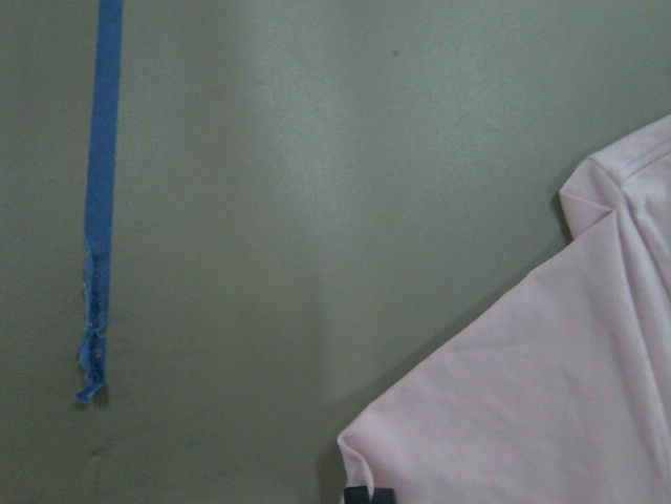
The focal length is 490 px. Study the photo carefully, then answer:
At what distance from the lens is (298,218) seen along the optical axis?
0.640 feet

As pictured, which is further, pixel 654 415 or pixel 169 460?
pixel 654 415

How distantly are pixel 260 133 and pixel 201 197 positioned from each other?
0.036 meters

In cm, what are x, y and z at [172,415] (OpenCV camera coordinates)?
(-5.8, 5.7, 17.3)

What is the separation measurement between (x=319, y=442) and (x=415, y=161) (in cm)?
11.9

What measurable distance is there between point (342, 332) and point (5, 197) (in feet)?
0.448

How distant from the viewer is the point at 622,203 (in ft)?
0.704

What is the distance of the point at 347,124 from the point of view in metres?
0.207

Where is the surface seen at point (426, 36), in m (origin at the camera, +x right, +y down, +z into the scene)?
(0.041, -0.099, 0.222)

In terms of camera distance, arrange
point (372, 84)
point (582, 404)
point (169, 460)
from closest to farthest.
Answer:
point (169, 460) < point (582, 404) < point (372, 84)

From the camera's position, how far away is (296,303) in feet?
0.614

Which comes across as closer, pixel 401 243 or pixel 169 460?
pixel 169 460

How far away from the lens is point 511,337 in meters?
0.194

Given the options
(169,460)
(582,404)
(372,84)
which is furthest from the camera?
(372,84)

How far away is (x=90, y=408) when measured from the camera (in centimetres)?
17.0

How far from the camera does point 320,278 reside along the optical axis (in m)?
0.191

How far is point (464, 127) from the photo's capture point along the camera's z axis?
0.214m

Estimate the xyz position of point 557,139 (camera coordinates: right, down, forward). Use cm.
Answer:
(9.9, -5.2, 21.8)

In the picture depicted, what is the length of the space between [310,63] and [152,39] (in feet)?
0.220

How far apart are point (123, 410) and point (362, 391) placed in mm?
85

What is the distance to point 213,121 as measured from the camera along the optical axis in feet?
0.656

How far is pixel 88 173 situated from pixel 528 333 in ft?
0.605

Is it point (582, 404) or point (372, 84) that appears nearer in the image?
point (582, 404)
